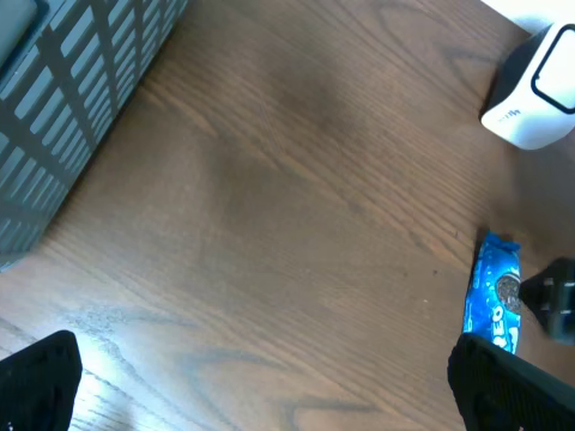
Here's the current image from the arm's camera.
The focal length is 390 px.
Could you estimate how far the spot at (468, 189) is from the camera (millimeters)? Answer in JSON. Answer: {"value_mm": 490}
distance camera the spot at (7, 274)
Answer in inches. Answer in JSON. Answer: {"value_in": 13.4}
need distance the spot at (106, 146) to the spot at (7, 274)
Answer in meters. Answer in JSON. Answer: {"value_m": 0.150}
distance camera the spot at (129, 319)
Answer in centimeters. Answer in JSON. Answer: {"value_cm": 36.4}
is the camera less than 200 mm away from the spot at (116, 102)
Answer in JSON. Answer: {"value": false}
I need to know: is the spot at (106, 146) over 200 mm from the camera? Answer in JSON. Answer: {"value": true}
